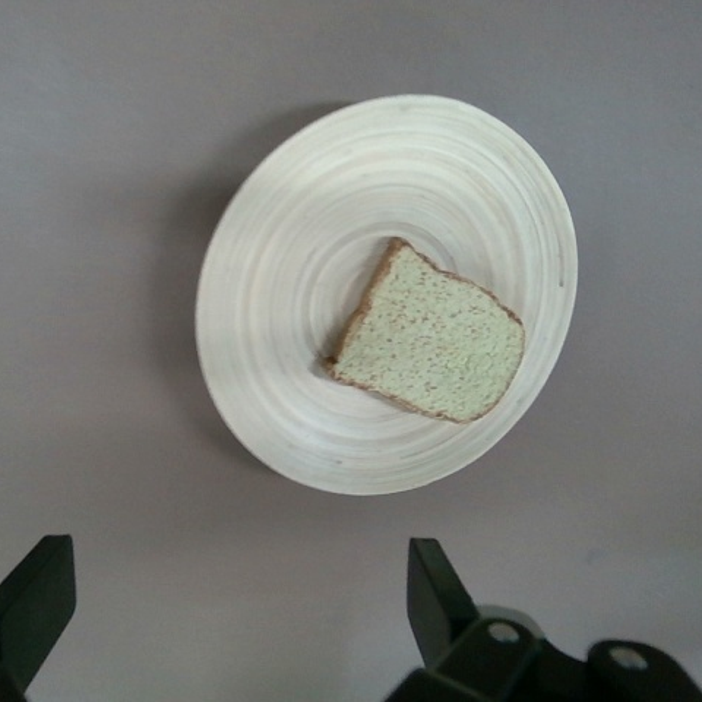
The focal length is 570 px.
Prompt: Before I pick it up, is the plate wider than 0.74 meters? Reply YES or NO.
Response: NO.

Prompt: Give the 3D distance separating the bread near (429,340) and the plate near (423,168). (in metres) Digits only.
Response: 0.129

